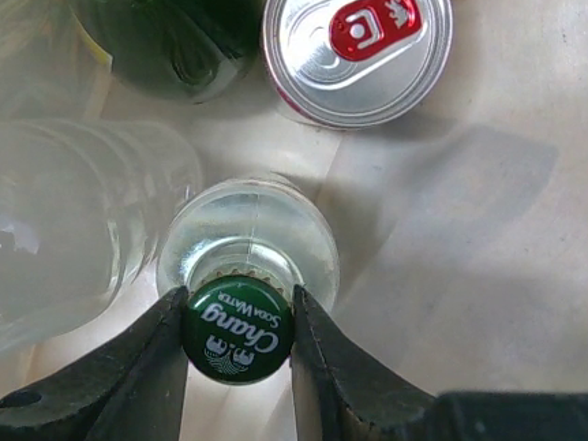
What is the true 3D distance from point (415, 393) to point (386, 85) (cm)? 9.6
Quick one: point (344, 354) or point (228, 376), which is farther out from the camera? point (228, 376)
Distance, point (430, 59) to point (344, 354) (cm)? 9.1
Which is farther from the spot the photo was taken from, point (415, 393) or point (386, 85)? point (386, 85)
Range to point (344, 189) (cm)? 26.6
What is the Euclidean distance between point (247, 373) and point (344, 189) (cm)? 15.4
